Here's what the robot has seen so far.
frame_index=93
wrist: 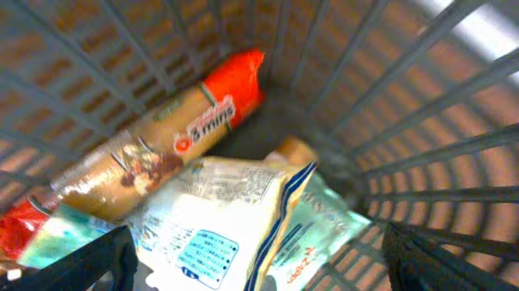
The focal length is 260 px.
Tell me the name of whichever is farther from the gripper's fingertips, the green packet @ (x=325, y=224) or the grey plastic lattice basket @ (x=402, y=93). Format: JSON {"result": "green packet"}
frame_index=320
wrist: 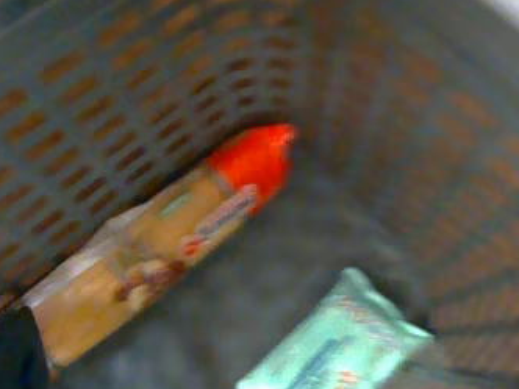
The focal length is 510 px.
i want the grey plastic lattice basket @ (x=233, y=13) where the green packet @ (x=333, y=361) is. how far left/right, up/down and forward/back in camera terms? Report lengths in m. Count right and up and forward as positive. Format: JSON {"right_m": 0.068, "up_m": -0.242, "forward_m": 0.042}
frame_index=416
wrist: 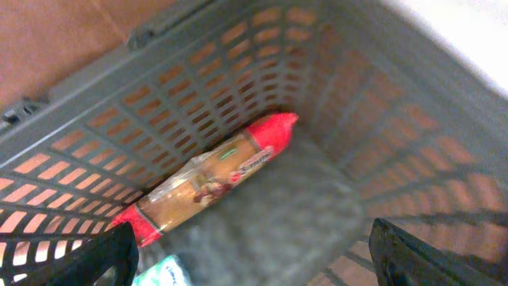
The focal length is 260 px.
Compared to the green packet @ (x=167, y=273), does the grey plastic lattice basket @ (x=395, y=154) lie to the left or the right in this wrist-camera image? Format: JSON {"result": "right"}
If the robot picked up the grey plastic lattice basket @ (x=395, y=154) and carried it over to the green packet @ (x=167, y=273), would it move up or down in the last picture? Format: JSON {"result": "down"}
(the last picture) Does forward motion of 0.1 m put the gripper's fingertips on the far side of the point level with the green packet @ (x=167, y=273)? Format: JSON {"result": false}
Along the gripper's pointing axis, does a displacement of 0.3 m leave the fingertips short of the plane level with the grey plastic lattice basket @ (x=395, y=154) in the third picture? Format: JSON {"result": false}
